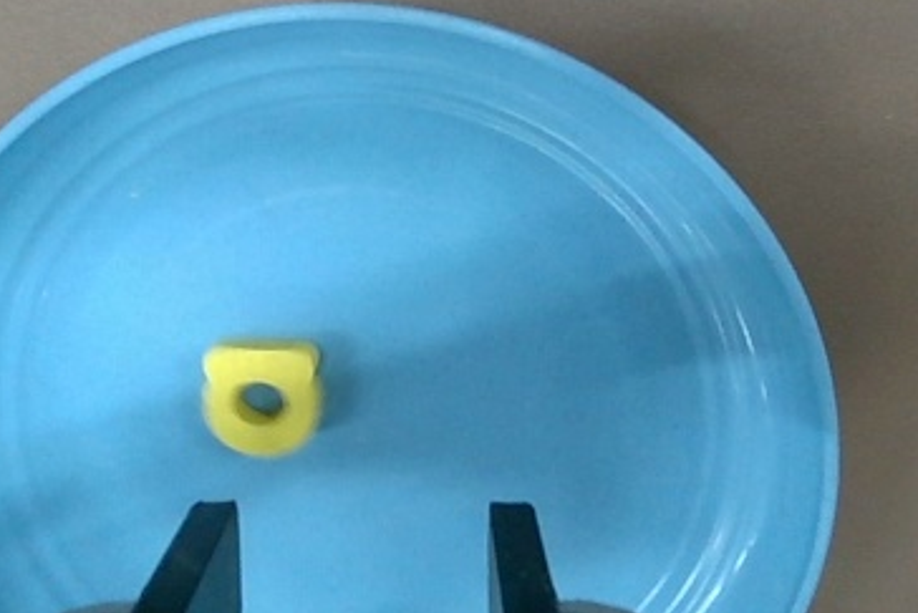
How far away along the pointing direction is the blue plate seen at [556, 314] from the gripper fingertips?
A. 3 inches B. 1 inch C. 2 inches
C. 2 inches
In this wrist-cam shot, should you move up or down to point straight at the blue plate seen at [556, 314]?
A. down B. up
B. up
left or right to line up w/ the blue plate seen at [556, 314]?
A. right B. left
A. right
